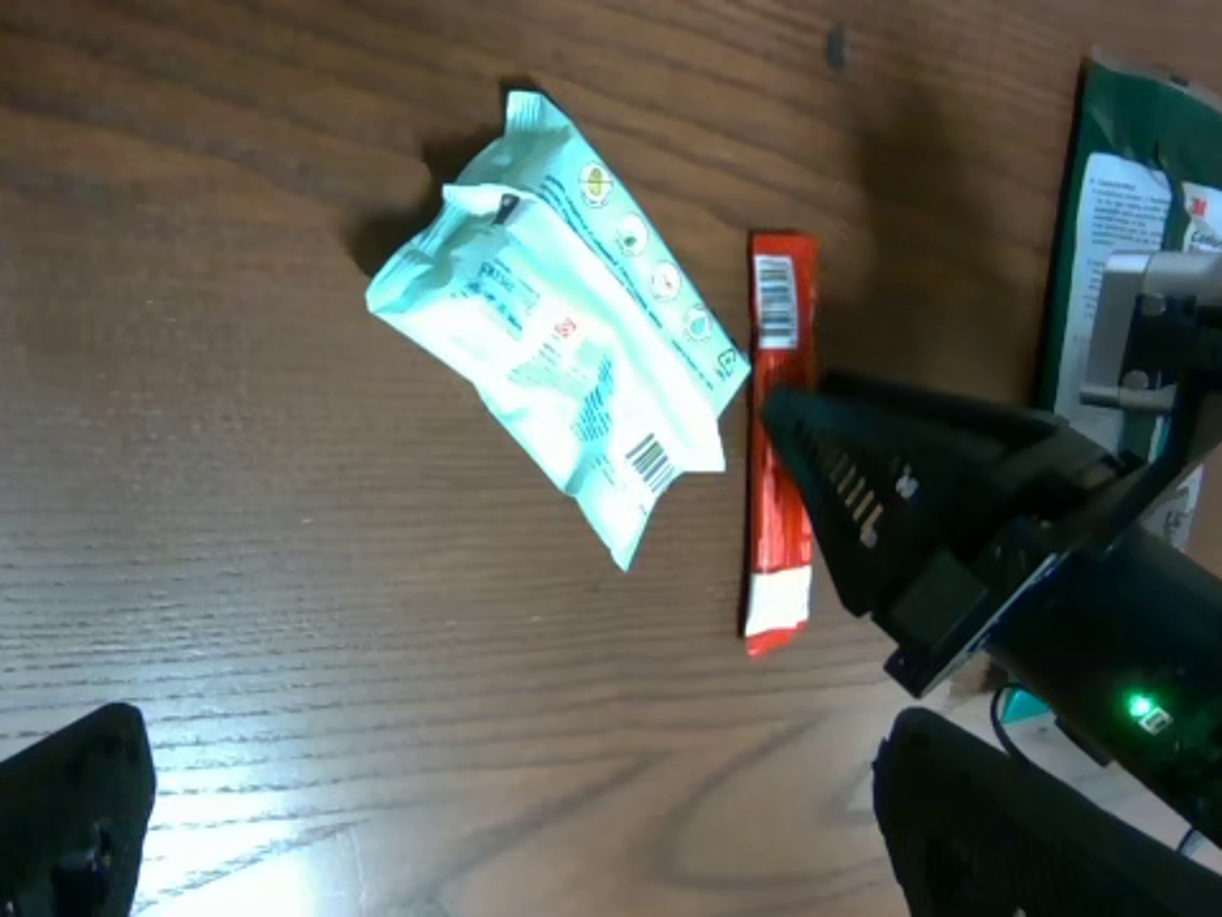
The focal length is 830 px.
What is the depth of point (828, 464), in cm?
27.3
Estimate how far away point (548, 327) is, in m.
0.233
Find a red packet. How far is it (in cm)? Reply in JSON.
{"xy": [782, 250], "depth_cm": 29.8}
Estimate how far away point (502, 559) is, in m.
0.270
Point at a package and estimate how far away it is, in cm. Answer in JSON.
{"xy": [538, 291], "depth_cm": 22.9}
